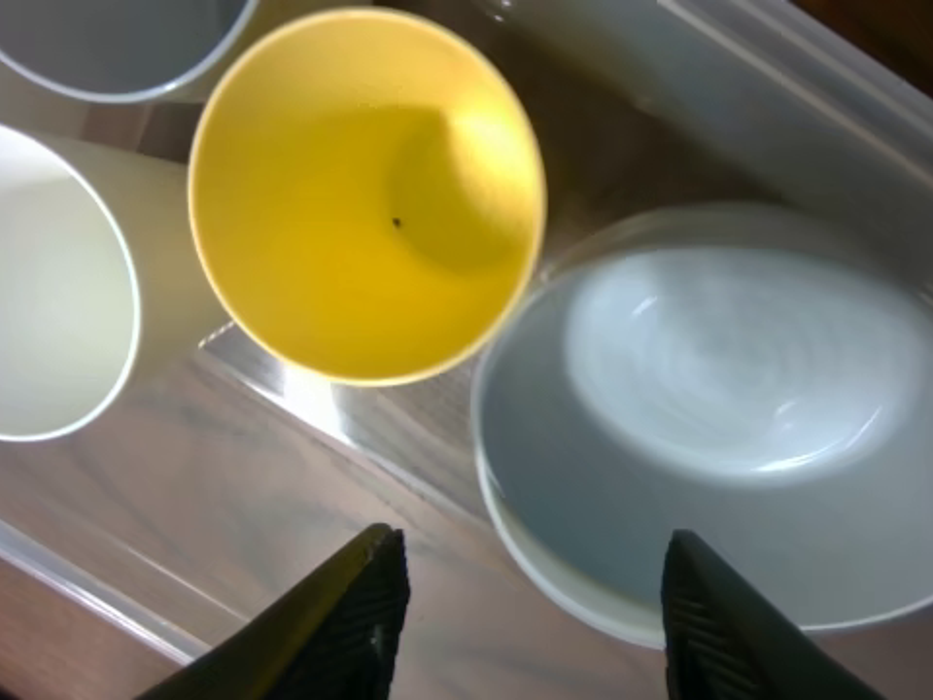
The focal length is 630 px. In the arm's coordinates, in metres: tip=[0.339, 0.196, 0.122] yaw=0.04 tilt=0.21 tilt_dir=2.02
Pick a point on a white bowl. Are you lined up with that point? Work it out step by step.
White bowl: pixel (729, 395)
Where the gripper would land: (560, 367)
Error right in the image ~ 0.059 m
Error up in the image ~ -0.010 m
Image right, in the arm's axes = (cos(yaw), sin(yaw)) = (cos(0.04), sin(0.04)) = (0.999, 0.040)
Image up, in the arm's axes = (-sin(yaw), cos(yaw)) = (-0.040, 0.999)
Move = error right * image right + error up * image up = 0.059 * (0.999, 0.040) + (-0.010) * (-0.040, 0.999) = (0.059, -0.008) m
Target = tip + move = (0.339, 0.196) + (0.059, -0.008) = (0.398, 0.188) m
Length of the move = sqrt(0.059**2 + (-0.008)**2) = 0.060 m
Lined up (within 0.02 m)? 0.060 >= 0.02, so no
